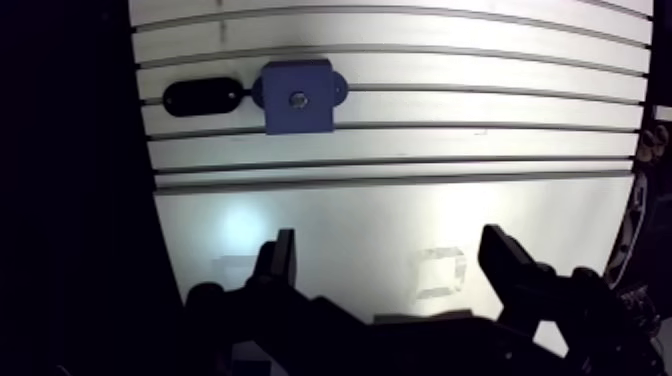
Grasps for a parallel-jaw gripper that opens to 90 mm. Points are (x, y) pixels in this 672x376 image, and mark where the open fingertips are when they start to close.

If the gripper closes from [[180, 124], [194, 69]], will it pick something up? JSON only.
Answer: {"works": true}

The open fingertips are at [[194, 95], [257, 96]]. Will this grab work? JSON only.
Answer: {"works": false, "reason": "finger_hits_object"}

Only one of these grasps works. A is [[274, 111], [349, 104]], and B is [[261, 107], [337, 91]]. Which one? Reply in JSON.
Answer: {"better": "B", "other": "finger_hits_object"}

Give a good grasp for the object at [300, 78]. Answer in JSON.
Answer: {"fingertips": [[259, 97], [338, 94]]}

